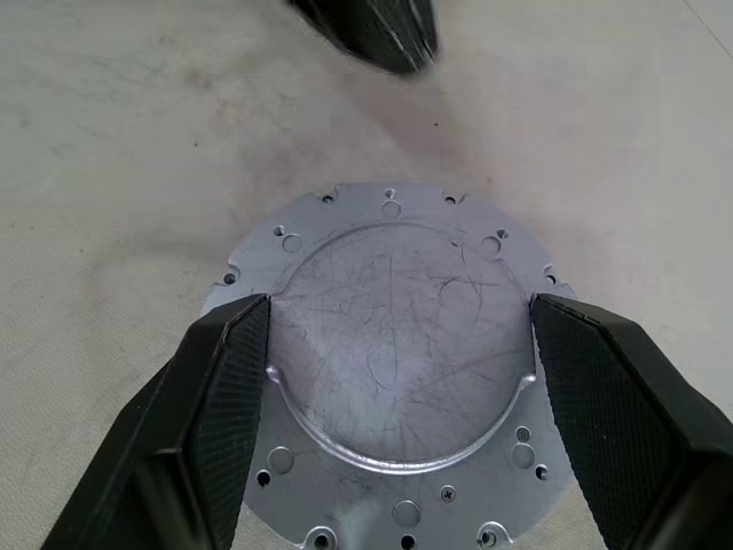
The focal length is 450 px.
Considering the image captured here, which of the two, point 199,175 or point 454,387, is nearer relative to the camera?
point 454,387

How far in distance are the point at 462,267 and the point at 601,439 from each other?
48 millimetres

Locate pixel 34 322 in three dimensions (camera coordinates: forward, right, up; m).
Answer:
(0.131, -0.096, -0.014)

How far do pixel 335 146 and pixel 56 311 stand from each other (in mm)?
106

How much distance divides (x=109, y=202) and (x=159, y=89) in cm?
5.1

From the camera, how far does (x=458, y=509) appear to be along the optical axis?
0.089 meters

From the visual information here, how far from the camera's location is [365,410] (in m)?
0.093

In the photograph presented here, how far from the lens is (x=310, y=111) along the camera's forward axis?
17.3 centimetres

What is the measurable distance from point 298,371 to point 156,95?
0.130 metres

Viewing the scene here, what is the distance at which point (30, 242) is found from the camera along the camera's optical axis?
5.57 inches

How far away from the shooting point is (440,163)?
0.168 meters

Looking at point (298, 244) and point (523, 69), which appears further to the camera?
point (523, 69)

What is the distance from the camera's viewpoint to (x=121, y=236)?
0.474 feet

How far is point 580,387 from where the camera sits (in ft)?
0.258

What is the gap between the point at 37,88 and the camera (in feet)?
0.545

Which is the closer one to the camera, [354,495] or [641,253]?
[354,495]

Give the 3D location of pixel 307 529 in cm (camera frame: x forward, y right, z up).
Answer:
(8.7, -1.0, -4.9)

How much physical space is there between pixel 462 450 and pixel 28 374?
0.119 meters

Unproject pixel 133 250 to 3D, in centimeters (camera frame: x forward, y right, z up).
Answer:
(14.3, -7.2, 0.8)

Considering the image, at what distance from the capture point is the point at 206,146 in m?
0.162

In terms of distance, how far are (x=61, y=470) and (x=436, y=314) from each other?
0.347 ft
